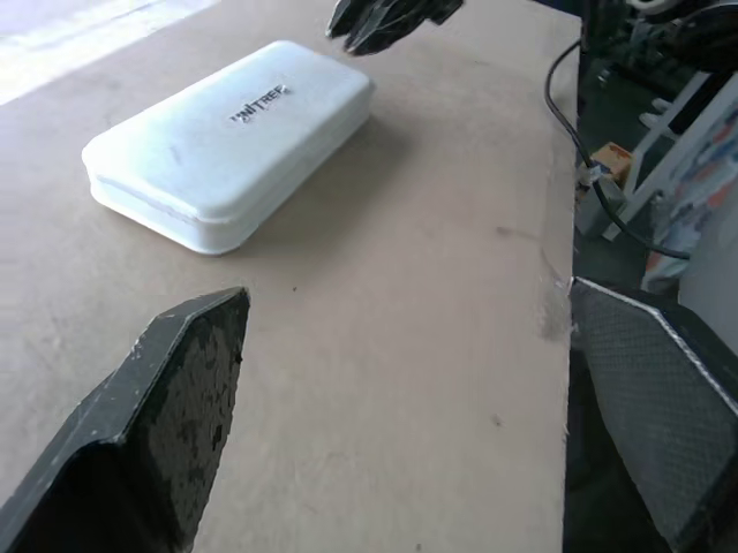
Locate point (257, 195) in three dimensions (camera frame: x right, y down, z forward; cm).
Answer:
(-5.7, -4.3, 23.2)

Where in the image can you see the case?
[232,143]

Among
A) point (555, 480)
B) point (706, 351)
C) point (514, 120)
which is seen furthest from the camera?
point (514, 120)

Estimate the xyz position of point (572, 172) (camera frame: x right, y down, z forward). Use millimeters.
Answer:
(156, -82, 346)

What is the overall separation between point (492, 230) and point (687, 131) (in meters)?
1.395

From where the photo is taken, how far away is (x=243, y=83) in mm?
280

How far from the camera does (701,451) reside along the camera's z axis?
0.061 metres

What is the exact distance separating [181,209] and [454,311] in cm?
13.9

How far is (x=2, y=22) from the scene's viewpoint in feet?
0.961

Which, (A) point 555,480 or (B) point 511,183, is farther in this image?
(B) point 511,183

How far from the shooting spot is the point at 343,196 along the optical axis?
10.58 inches

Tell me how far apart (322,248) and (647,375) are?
0.180 metres

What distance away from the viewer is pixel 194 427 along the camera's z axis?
7.1cm

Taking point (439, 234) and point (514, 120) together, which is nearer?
point (439, 234)

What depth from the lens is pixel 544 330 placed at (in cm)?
23.3

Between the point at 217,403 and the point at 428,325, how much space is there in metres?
0.146

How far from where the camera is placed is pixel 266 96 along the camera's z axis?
0.277m

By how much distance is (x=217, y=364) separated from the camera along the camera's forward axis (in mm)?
82
